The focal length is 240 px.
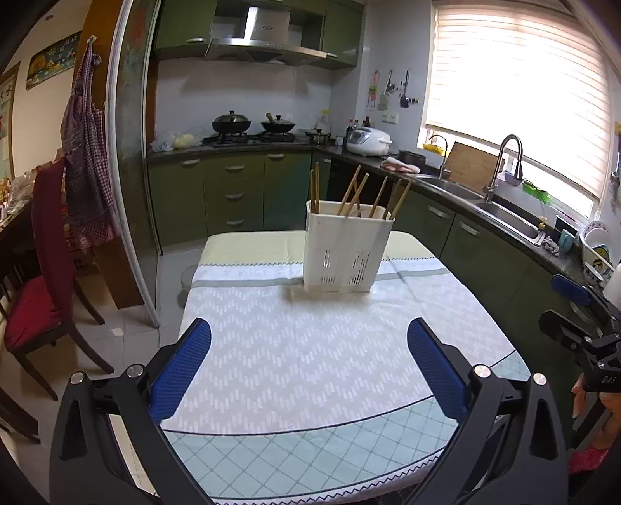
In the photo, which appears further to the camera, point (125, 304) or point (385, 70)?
point (385, 70)

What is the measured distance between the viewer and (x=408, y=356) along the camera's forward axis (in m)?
0.33

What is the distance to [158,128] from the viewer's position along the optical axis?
1551mm

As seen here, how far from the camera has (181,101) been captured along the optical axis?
1.53m

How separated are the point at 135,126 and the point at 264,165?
100.2 cm

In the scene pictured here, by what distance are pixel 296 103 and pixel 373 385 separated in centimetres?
243.9

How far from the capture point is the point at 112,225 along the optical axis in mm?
868

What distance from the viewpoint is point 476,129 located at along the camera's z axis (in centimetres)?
111.6

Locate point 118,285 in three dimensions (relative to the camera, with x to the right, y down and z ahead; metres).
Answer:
(-1.113, 0.177, 1.065)

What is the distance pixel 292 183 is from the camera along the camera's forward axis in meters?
1.90

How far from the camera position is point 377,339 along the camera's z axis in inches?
14.22

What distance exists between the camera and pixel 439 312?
1.372ft

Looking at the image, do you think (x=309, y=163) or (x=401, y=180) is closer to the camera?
(x=401, y=180)

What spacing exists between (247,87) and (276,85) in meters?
0.29

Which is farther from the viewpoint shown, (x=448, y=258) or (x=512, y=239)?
(x=448, y=258)

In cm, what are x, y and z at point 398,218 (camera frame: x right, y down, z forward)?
(47.8, -19.6, 120.8)

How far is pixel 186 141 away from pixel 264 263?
1560mm

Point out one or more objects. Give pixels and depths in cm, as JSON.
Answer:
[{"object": "tabletop", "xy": [310, 361], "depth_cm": 31.7}, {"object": "white holder", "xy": [347, 248], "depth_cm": 39.4}]
